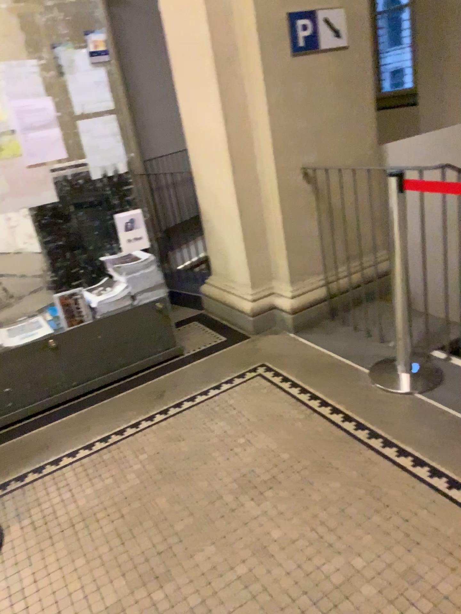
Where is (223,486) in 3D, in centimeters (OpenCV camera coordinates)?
(-2, 75, 202)

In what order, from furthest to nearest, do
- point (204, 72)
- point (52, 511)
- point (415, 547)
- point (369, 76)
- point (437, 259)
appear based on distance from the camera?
point (437, 259) > point (369, 76) > point (204, 72) > point (52, 511) > point (415, 547)

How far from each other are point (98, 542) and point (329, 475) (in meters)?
0.91

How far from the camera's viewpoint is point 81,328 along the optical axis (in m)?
2.90

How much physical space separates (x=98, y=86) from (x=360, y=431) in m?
2.13

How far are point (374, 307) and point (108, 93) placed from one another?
204 centimetres

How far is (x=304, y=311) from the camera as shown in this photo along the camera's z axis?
331 cm

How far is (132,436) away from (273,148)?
1.80 meters

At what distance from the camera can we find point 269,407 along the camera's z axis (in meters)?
2.50

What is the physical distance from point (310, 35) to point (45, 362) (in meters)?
2.39

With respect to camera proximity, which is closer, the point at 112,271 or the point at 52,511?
the point at 52,511

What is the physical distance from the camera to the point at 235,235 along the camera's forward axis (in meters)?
3.22

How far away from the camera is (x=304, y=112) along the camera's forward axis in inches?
119

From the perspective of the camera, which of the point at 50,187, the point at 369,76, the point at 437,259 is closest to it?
the point at 50,187

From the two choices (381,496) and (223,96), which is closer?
(381,496)

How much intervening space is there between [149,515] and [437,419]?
126 cm

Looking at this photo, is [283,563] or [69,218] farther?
[69,218]

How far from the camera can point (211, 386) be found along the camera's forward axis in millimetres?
2783

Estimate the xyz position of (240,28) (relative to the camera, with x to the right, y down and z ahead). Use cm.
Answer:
(6, -148, 276)

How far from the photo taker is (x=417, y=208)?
12.8 ft

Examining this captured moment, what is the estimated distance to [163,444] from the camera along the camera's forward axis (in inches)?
93.3

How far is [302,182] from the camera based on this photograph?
123 inches

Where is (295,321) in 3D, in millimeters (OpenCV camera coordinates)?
(430, 138, 3295)
